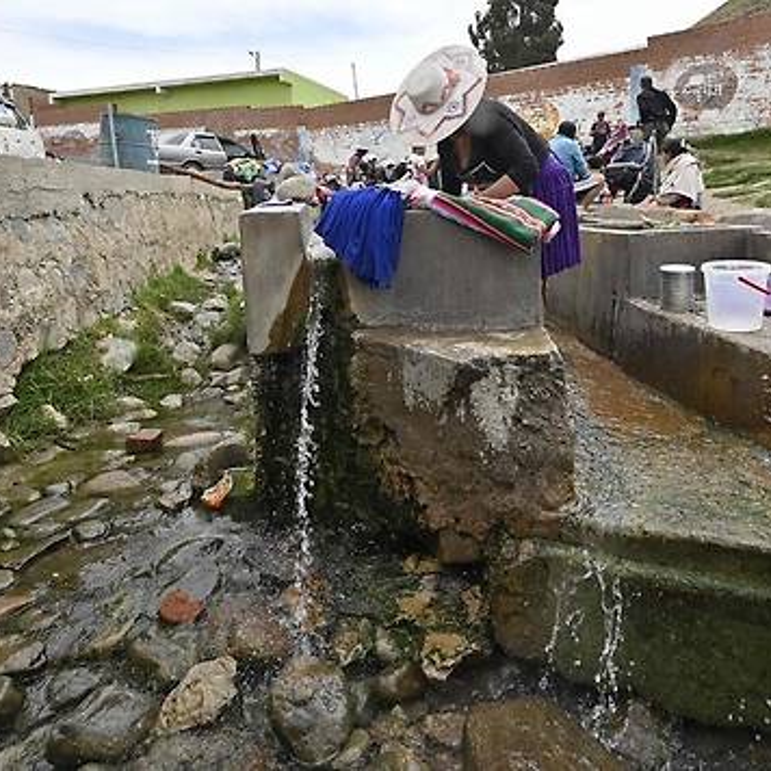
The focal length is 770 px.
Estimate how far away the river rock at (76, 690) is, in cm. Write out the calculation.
Edges: (46, 702), (102, 673)
Physical size ≈ 22.5 cm
Apparent size = √((102 - 46)² + (702 - 673)²) = 63 px
Depth = focal length · physical size / apparent size = 770 · 22.5 / 63 = 275.0 cm
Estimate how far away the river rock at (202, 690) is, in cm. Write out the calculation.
Edges: (231, 657), (166, 734)
Physical size ≈ 34.9 cm
Apparent size = √((231 - 166)² + (734 - 657)²) = 101 px
Depth = focal length · physical size / apparent size = 770 · 34.9 / 101 = 266.1 cm
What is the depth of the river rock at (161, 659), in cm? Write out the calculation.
Edges: (126, 654), (196, 655)
Physical size ≈ 26.1 cm
Apparent size = √((196 - 126)² + (655 - 654)²) = 70 px
Depth = focal length · physical size / apparent size = 770 · 26.1 / 70 = 287.1 cm
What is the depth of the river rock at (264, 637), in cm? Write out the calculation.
Edges: (227, 639), (292, 640)
Physical size ≈ 24.7 cm
Apparent size = √((292 - 227)² + (640 - 639)²) = 65 px
Depth = focal length · physical size / apparent size = 770 · 24.7 / 65 = 292.6 cm
